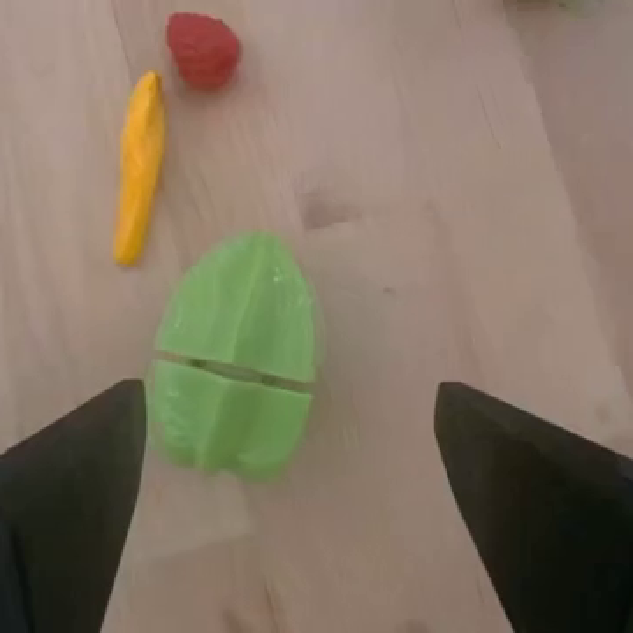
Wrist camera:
Would taping a card over the right half of the image leave the red strawberry seen at (204, 44) mostly uncovered? -> yes
For someone facing the lens head-on, which arm, left or right, could reach the red strawberry seen at (204, 44) without crossing their body? -> right
